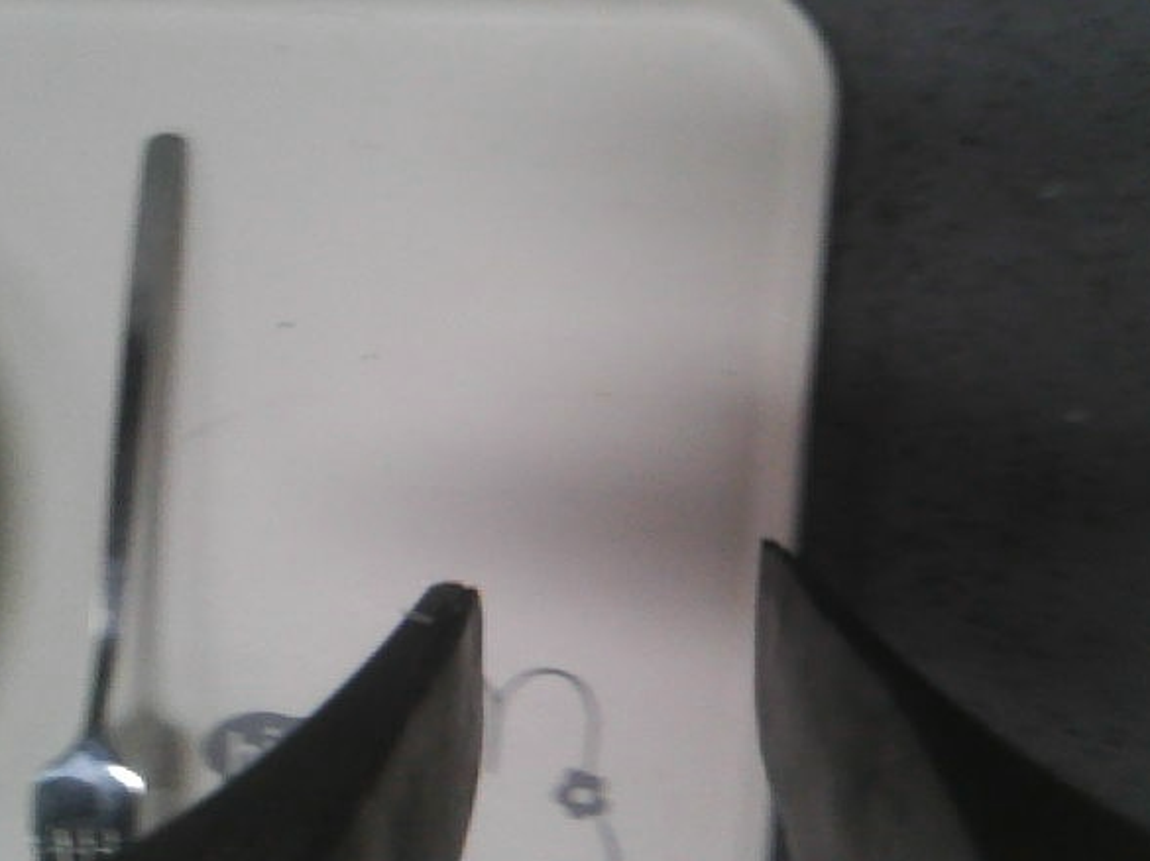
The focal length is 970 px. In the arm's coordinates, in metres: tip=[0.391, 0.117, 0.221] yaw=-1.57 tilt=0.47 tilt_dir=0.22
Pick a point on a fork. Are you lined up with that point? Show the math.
Fork: at (85, 818)
Spot straight below the gripper: (678, 571)
Error right in the picture ≈ -0.127 m
Error up in the picture ≈ -0.049 m
Picture right, in the arm's axes = (cos(yaw), sin(yaw)) = (cos(-1.57), sin(-1.57)) = (0.001, -1.000)
Picture up, in the arm's axes = (-sin(yaw), cos(yaw)) = (1.000, 0.001)
Move = error right × picture right + error up × picture up = -0.127 × (0.001, -1.000) + (-0.049) × (1.000, 0.001) = (-0.049, 0.127) m
Target = tip + move = (0.391, 0.117) + (-0.049, 0.127) = (0.342, 0.244) m
Distance to move = √((-0.049)² + 0.127²) = 0.136 m
Lined up (within 0.02 m)? 0.136 ≥ 0.02, so no
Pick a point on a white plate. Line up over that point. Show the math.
White plate: at (504, 274)
Spot straight below the gripper: (678, 571)
Error right in the picture ≈ -0.038 m
Error up in the picture ≈ 0.068 m
Picture right, in the arm's axes = (cos(yaw), sin(yaw)) = (cos(-1.57), sin(-1.57)) = (0.001, -1.000)
Picture up, in the arm's axes = (-sin(yaw), cos(yaw)) = (1.000, 0.001)
Move = error right × picture right + error up × picture up = -0.038 × (0.001, -1.000) + 0.068 × (1.000, 0.001) = (0.068, 0.038) m
Target = tip + move = (0.391, 0.117) + (0.068, 0.038) = (0.459, 0.155) m
Distance to move = √(0.068² + 0.038²) = 0.078 m
Lined up already (within 0.02 m)? 0.078 ≥ 0.02, so no
